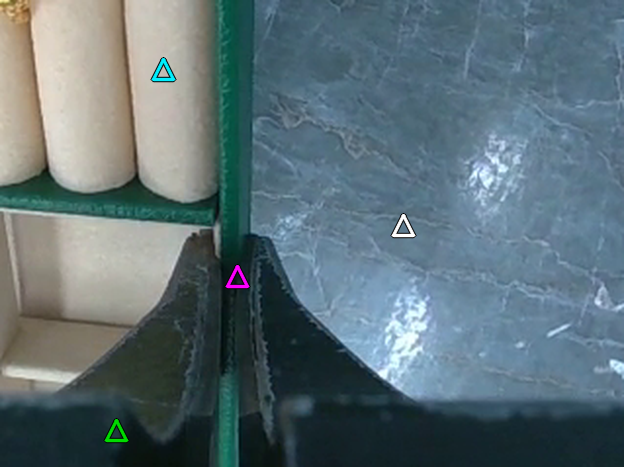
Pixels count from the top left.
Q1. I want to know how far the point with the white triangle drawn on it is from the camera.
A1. 259 millimetres

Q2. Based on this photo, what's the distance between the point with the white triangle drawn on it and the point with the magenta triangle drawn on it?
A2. 144 millimetres

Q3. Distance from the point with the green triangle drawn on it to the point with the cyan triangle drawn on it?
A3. 83 millimetres

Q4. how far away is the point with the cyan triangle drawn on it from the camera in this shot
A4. 111 millimetres

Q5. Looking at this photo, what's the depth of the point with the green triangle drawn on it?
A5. 37 millimetres

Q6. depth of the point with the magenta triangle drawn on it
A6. 122 millimetres

